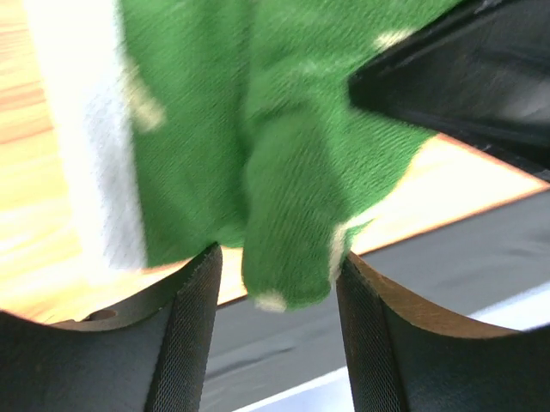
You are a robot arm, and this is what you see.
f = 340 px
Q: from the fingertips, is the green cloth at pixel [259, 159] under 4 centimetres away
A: No.
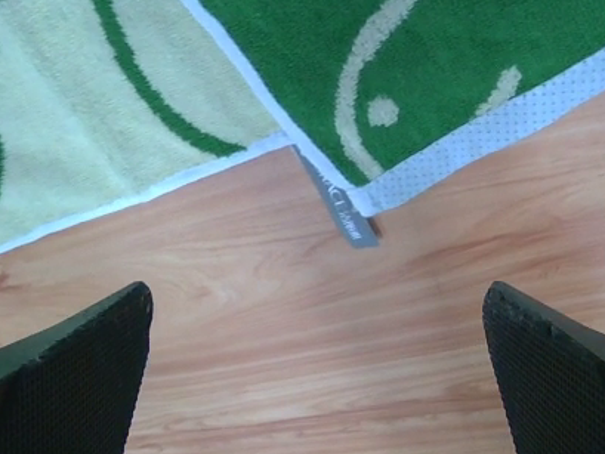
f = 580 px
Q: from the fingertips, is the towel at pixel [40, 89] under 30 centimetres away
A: Yes.
